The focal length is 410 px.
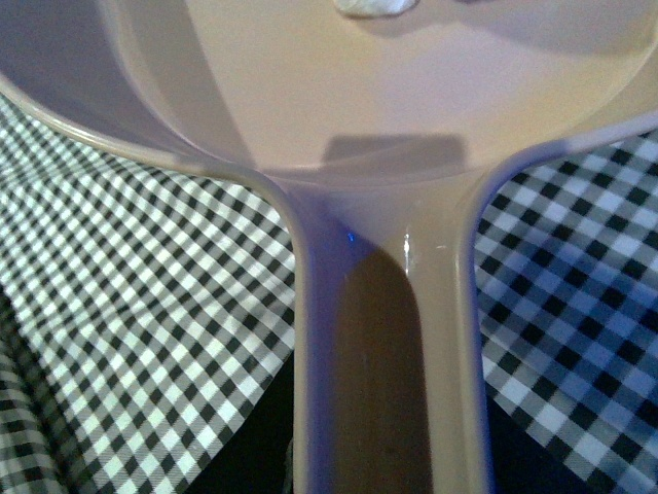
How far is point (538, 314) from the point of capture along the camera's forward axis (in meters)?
0.24

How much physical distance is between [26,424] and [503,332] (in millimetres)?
336

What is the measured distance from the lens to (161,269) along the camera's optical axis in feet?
1.14

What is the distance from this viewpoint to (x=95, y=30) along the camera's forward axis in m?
0.16

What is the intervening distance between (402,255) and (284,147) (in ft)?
0.26

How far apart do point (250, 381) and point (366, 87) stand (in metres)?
0.20

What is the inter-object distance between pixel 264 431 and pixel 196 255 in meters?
0.29

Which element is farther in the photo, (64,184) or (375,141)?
(64,184)

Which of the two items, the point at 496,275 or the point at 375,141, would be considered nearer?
the point at 375,141

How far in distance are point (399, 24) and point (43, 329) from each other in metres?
0.38

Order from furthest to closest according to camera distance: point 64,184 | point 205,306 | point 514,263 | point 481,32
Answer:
point 64,184 → point 205,306 → point 514,263 → point 481,32

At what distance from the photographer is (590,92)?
0.14 metres

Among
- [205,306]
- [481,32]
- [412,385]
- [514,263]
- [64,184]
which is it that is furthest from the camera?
[64,184]

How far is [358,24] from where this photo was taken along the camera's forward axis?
0.15 m

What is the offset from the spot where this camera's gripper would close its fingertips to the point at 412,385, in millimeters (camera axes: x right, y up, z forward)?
(7, -4, -23)

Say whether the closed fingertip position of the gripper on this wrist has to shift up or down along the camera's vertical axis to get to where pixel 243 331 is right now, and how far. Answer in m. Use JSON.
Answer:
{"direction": "down", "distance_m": 0.036}

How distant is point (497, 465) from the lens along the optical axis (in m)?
0.07

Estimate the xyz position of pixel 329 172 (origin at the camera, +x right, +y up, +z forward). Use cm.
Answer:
(0.0, 2.8, 14.2)

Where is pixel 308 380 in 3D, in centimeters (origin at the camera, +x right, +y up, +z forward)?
(-0.3, -2.1, 6.7)

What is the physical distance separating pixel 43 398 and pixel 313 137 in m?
0.34

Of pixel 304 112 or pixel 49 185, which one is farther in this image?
pixel 49 185

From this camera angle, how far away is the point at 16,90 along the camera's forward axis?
102 millimetres

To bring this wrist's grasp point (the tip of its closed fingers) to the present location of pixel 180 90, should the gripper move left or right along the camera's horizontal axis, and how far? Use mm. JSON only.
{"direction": "left", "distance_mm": 66}

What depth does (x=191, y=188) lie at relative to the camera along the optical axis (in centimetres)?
37.3

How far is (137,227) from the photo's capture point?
37.8 cm

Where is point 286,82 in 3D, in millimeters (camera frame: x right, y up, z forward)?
(-16, 63, 153)

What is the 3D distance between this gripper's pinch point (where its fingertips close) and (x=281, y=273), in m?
0.21
